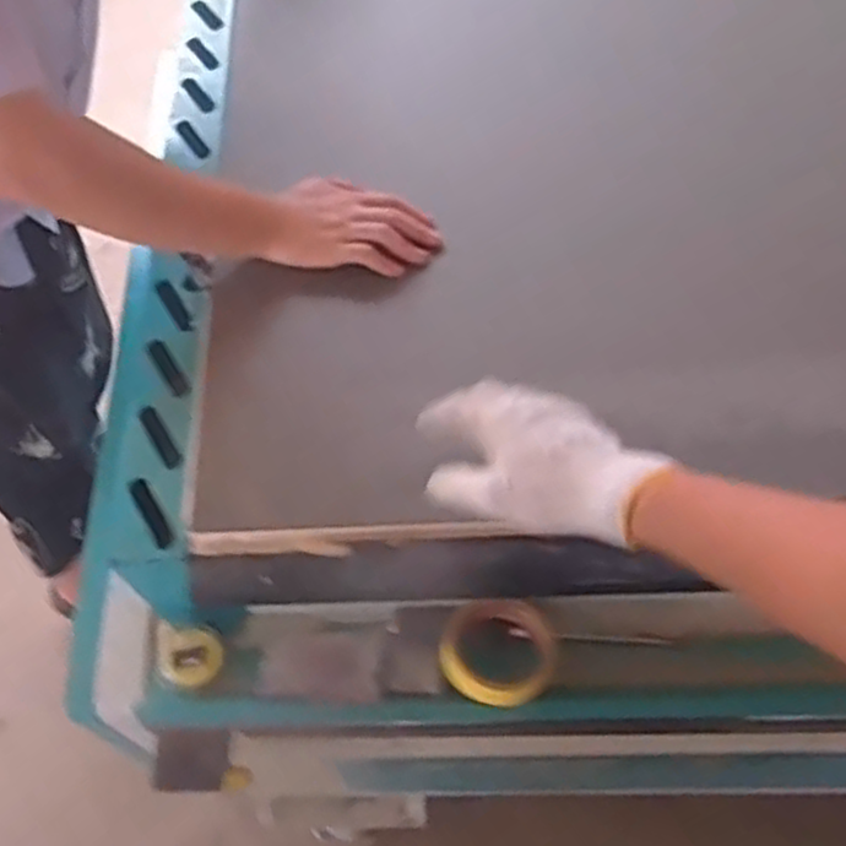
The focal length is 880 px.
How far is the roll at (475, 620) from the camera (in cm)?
76.8
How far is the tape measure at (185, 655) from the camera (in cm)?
82.5
